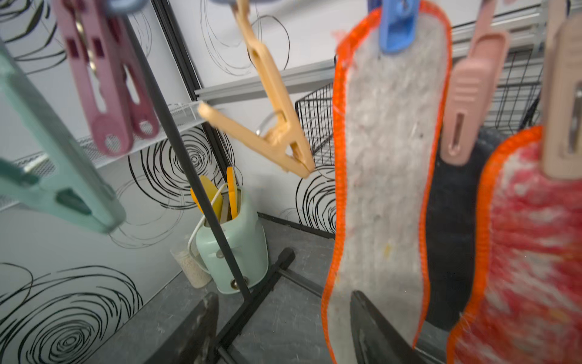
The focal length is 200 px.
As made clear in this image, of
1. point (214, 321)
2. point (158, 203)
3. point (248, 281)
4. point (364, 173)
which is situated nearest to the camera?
point (214, 321)

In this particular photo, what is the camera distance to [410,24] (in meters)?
0.083

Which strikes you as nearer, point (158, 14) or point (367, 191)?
point (367, 191)

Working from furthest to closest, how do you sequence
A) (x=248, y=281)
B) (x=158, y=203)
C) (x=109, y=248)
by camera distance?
(x=158, y=203), (x=109, y=248), (x=248, y=281)

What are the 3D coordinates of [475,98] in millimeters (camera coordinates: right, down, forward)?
(89, -36, 95)

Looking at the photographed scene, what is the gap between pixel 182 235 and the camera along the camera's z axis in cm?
66.9

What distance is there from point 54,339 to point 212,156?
0.562 m

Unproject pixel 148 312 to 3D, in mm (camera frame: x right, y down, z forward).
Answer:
(-346, 309, 514)

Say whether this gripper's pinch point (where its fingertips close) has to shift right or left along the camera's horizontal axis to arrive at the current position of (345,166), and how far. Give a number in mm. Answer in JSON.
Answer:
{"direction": "right", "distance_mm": 34}

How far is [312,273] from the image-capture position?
0.492 m

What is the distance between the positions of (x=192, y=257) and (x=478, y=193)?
519mm

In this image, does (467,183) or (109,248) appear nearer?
(467,183)

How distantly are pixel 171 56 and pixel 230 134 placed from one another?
0.669 meters

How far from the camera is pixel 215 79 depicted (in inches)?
23.59

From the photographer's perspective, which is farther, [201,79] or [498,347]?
[201,79]

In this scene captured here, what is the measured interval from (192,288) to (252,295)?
0.196 metres

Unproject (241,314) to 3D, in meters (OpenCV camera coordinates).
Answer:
(-0.091, 0.260, 0.426)

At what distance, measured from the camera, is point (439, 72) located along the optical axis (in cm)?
9.4

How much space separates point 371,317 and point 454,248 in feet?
0.388

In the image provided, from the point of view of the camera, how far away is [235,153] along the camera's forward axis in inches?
28.34

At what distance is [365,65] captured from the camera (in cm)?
9.3

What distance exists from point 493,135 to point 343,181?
0.254 feet

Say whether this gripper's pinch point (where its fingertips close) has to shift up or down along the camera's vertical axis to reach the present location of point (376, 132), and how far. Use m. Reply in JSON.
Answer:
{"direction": "up", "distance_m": 0.074}

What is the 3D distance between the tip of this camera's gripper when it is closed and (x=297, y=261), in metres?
0.462

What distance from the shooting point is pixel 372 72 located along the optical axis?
0.309ft

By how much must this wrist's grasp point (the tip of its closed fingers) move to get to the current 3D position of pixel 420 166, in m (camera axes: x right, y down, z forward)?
(0.075, -0.058, 0.018)

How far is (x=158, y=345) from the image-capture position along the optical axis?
0.439 meters
